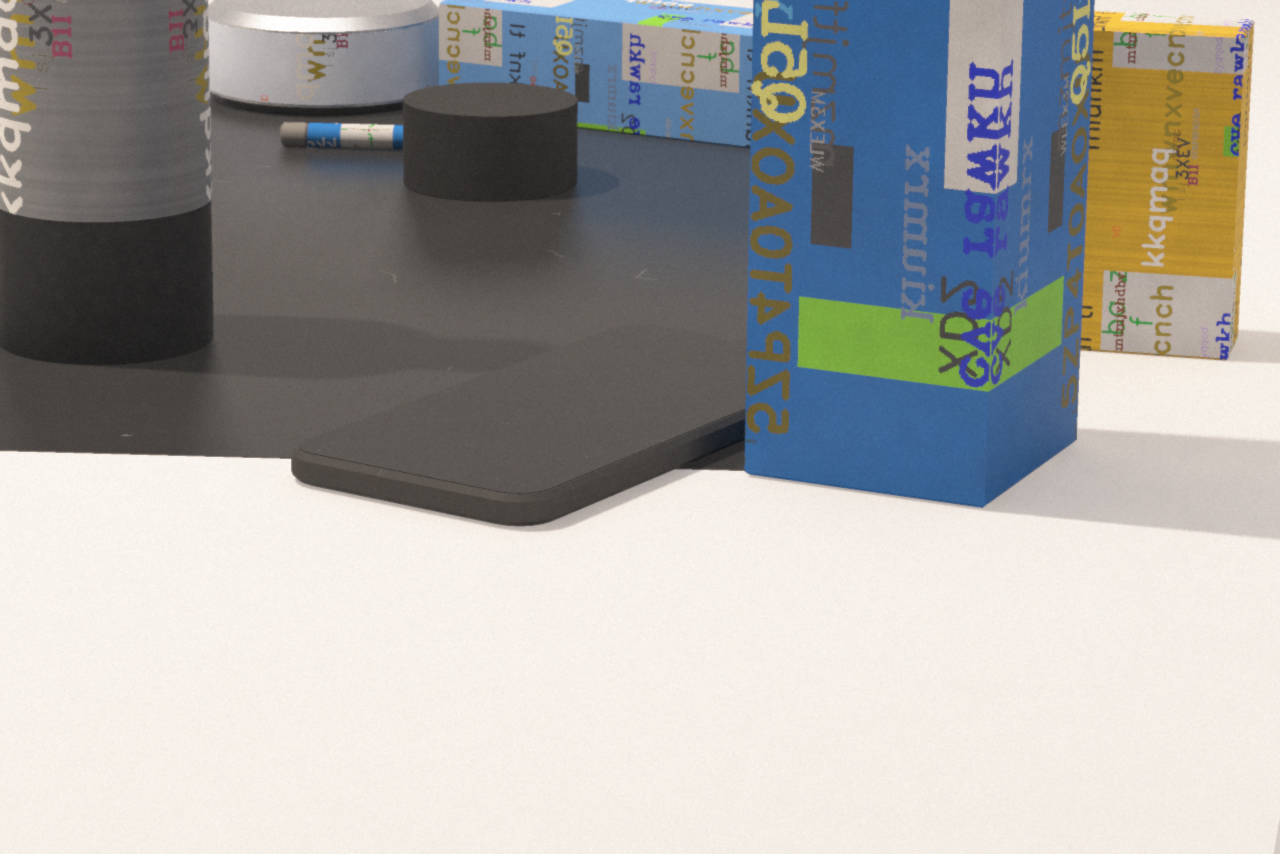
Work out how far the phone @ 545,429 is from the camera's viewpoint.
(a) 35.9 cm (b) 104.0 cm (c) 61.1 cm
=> (b) 104.0 cm
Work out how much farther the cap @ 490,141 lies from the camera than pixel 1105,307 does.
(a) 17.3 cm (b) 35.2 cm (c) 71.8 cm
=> (a) 17.3 cm
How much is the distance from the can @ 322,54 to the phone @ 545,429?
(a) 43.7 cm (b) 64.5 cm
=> (a) 43.7 cm
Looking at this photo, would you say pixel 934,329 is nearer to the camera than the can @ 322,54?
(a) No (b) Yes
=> (b) Yes
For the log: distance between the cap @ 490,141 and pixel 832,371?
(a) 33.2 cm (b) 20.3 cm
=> (a) 33.2 cm
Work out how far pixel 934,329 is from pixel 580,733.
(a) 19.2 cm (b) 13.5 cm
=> (a) 19.2 cm
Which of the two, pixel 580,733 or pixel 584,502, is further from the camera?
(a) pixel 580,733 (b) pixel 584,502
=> (b) pixel 584,502
